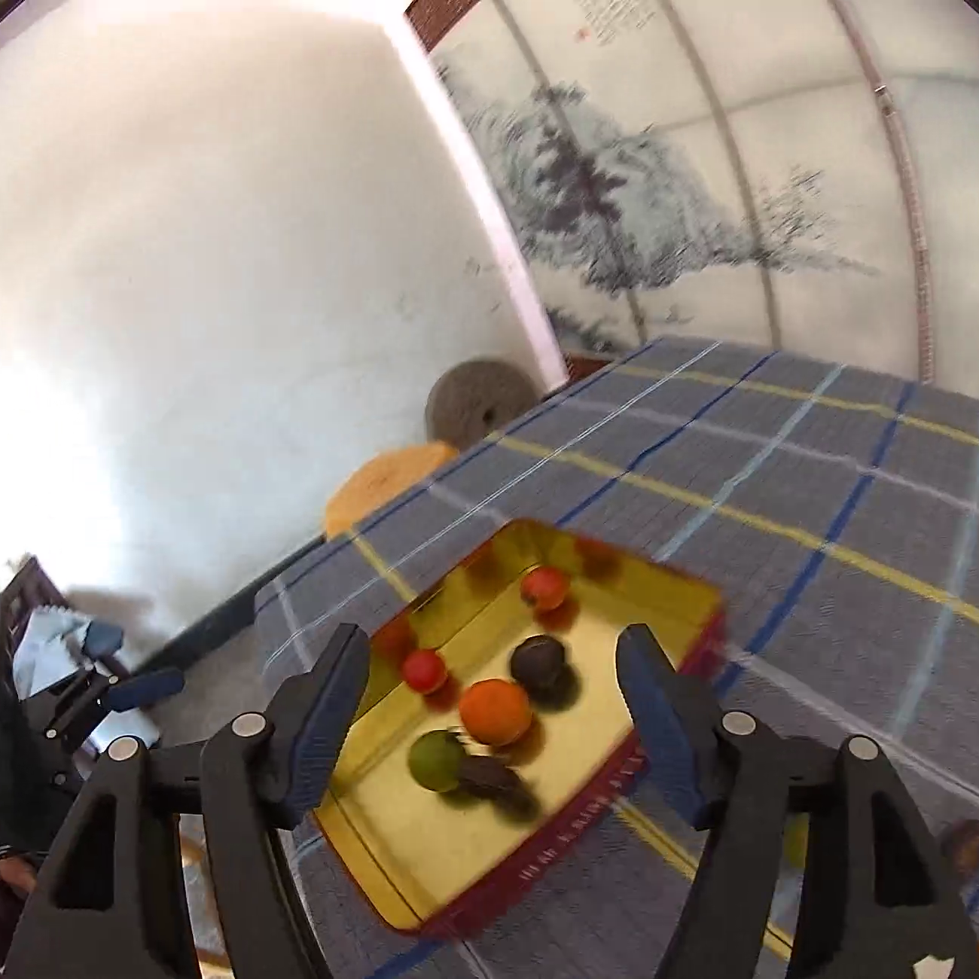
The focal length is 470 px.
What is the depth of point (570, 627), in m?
0.303
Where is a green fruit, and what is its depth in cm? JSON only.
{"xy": [438, 752], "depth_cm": 22.4}
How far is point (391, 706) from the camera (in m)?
0.300
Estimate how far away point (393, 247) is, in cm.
144.7
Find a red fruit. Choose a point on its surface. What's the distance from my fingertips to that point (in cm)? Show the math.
Where the fingertips would meet: pixel (495, 639), depth ≈ 12.9 cm
Red fruit: pixel (425, 671), depth ≈ 28.8 cm
Forward = object depth - fingertip depth = 28.8 - 12.9 = 15.9 cm
Right of the fingertips ≈ -4.4 cm
Down from the fingertips ≈ 6.7 cm
Straight-line distance = sqrt(forward^2 + right^2 + down^2) = sqrt(15.9^2 + (-4.4)^2 + 6.7^2) = 17.8 cm
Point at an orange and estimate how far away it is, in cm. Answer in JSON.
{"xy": [496, 715], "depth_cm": 23.4}
